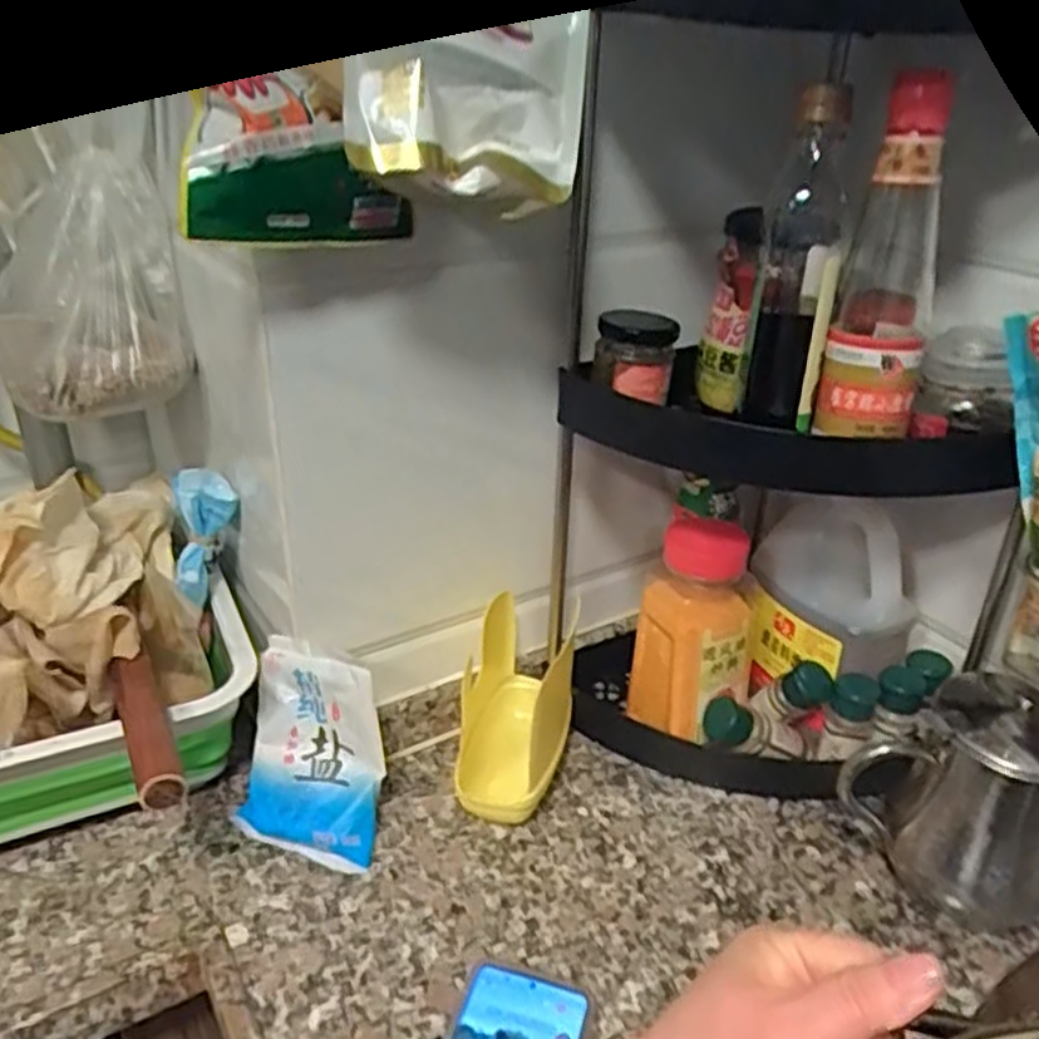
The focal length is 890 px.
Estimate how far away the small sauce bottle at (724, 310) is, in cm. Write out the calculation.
Edges: (742, 207), (714, 411)
Real size ≈ 15.3 cm
Size in the image = sqrt((742 - 714)^2 + (411 - 207)^2) = 206 px
Depth = focal length * real size / size in the image = 890 * 15.3 / 206 = 66.1 cm
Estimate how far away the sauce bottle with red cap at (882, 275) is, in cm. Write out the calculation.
Edges: (927, 69), (858, 438)
Real size ≈ 23.3 cm
Size in the image = sqrt((927 - 858)^2 + (438 - 69)^2) = 375 px
Depth = focal length * real size / size in the image = 890 * 23.3 / 375 = 55.3 cm
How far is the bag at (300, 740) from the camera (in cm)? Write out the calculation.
Edges: (333, 657), (298, 854)
Real size ≈ 14.9 cm
Size in the image = sqrt((333 - 298)^2 + (854 - 657)^2) = 200 px
Depth = focal length * real size / size in the image = 890 * 14.9 / 200 = 66.3 cm
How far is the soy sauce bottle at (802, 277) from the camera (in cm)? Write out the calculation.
Edges: (824, 81), (778, 427)
Real size ≈ 22.5 cm
Size in the image = sqrt((824 - 778)^2 + (427 - 81)^2) = 349 px
Depth = focal length * real size / size in the image = 890 * 22.5 / 349 = 57.4 cm
